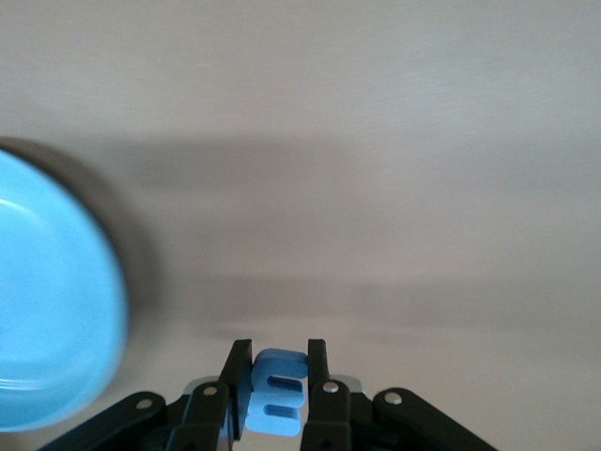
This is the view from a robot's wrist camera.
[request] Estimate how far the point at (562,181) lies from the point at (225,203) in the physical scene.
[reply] 20 cm
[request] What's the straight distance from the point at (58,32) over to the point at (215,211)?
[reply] 13 cm
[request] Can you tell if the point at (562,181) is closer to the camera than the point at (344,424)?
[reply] no
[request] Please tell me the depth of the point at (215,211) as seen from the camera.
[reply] 23 cm
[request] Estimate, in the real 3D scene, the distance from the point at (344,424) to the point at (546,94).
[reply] 21 cm
